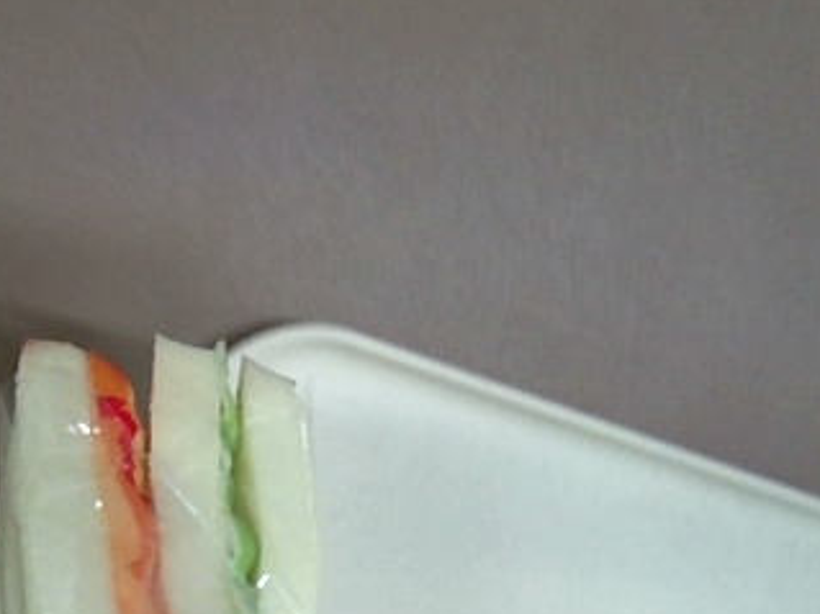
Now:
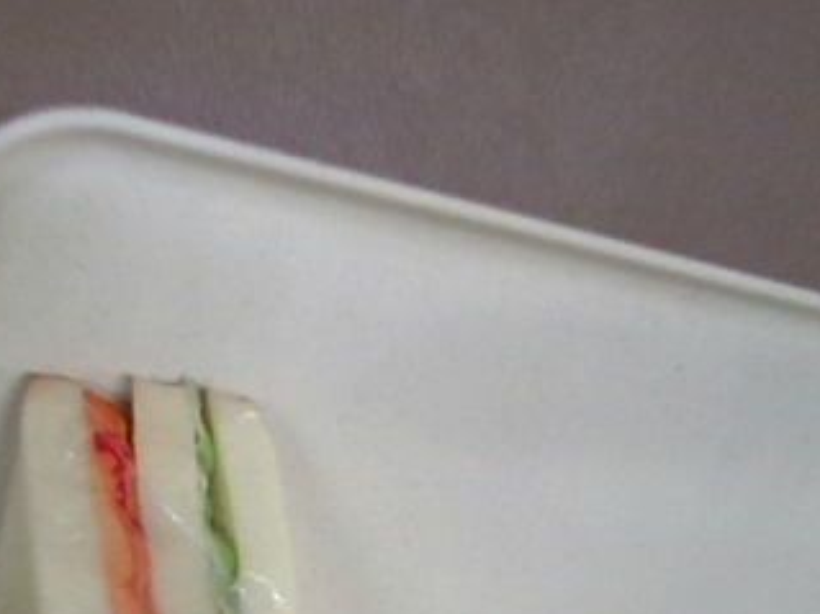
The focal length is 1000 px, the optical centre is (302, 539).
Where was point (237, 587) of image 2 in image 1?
moved
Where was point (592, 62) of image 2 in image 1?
[682, 322]
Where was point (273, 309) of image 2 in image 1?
[424, 476]
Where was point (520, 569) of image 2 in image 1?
out of view
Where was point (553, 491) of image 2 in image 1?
out of view
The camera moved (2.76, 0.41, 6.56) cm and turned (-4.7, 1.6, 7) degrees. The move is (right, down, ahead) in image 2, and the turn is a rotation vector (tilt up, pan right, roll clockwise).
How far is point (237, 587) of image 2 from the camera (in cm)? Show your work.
Same point in image 1: it moved, so can't triangulate
Depth ≈ 18.4 cm
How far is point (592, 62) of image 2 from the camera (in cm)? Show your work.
Same point in image 1: (682, 322)
Lens distortion: small
Without the rotation = (682, 322) rotated by (4.7, -1.6, -7) degrees = (624, 193)
Shift in y = 193 − 62 = 131 px
Pixels from centre = 193 − 539 = -346 px
Depth = (focal length × move down − pixels from centre × move ahead) / shift = (1000 × 0.41 − (-346) × 6.56) / 131 = (410 − (-2269.76)) / 131 = 2679.76 / 131 = 20.5 cm
